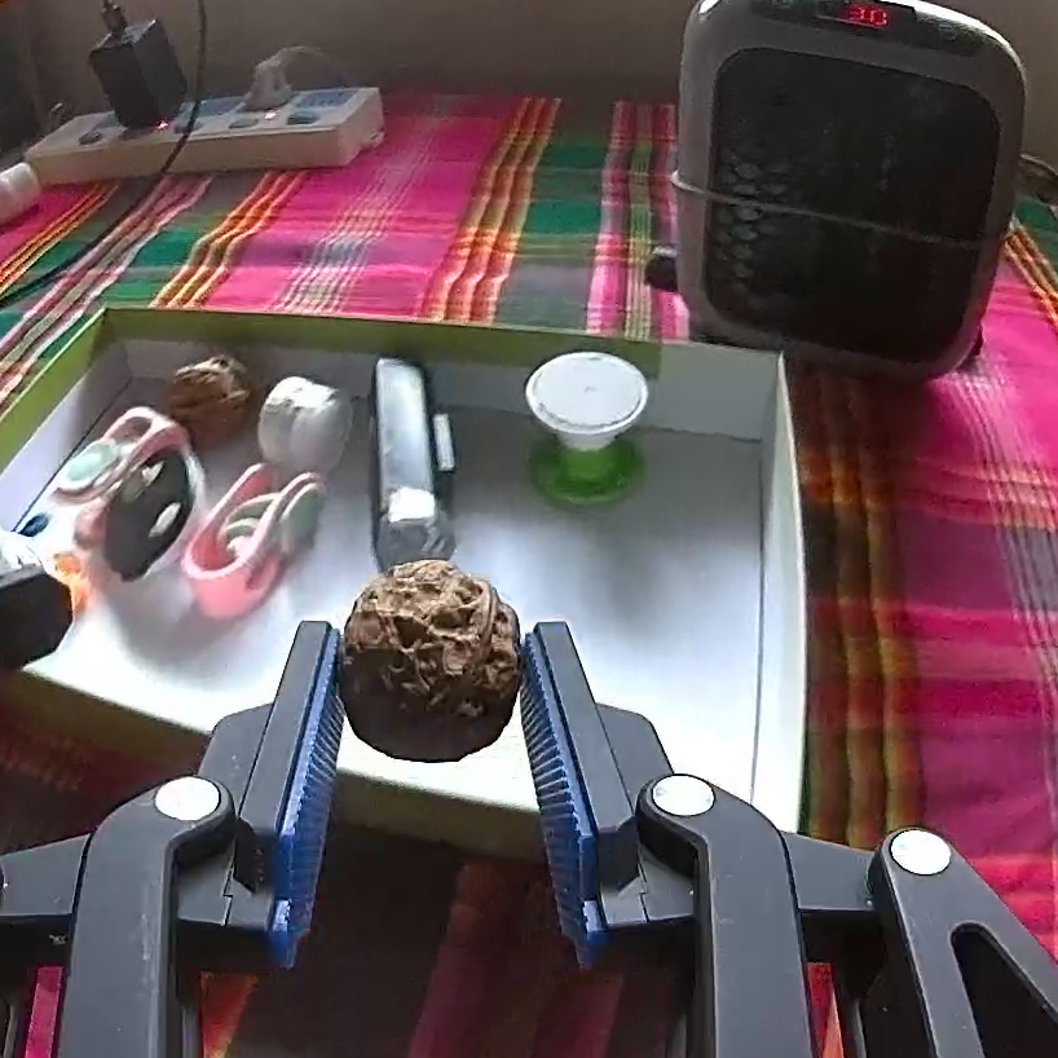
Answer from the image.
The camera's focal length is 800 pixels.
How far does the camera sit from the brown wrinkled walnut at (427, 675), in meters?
0.107 meters, roughly.
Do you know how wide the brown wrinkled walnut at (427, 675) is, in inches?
Probably around 1.0 inches.
